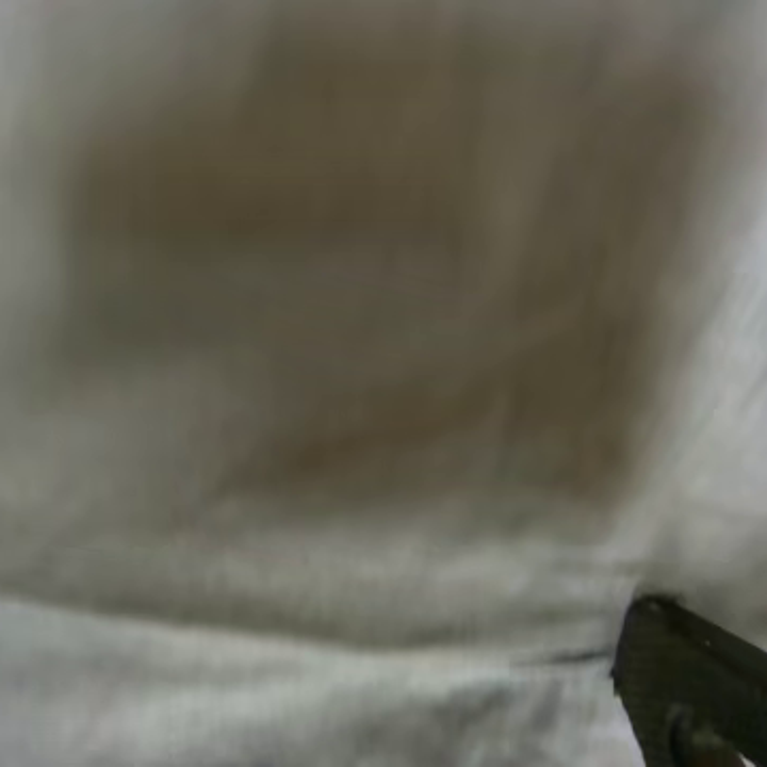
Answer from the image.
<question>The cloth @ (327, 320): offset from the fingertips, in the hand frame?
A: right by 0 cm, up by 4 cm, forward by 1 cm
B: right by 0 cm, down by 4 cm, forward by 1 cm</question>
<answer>A</answer>
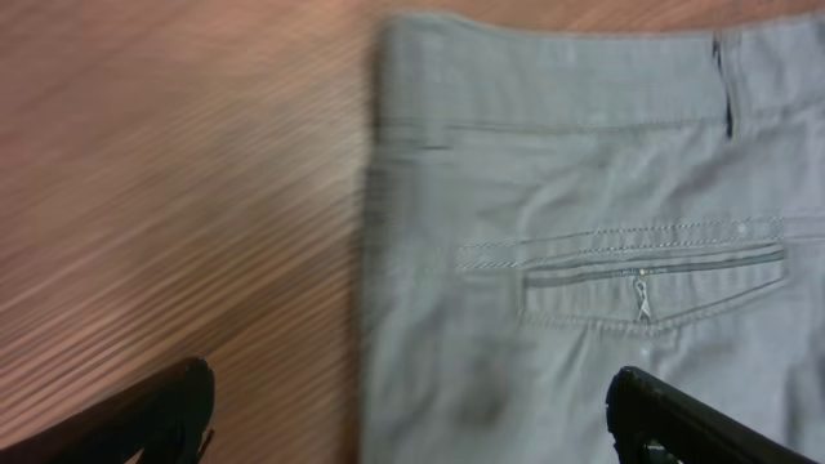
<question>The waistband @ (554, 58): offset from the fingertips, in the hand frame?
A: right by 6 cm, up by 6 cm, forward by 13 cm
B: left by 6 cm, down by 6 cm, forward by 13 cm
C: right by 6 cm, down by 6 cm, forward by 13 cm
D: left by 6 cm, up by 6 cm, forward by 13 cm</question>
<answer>A</answer>
